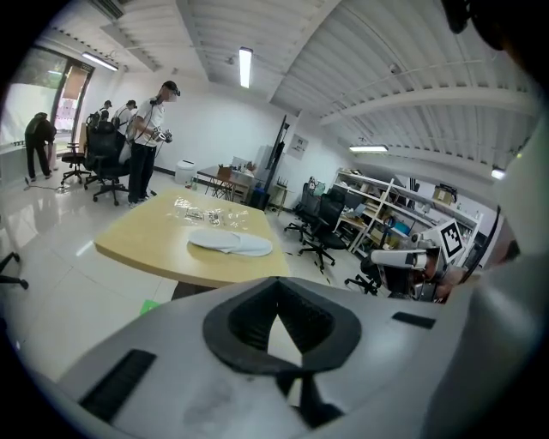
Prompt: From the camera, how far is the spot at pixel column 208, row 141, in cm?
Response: Around 281 cm.

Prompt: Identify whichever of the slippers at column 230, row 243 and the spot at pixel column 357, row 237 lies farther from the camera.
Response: The spot at pixel column 357, row 237.

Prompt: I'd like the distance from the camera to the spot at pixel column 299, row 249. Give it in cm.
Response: Around 218 cm.

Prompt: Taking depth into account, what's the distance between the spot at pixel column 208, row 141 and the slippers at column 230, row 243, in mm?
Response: Around 3464 mm.

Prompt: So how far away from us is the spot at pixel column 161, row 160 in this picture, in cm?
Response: Around 259 cm.

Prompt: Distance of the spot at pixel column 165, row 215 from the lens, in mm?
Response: Around 412 mm.

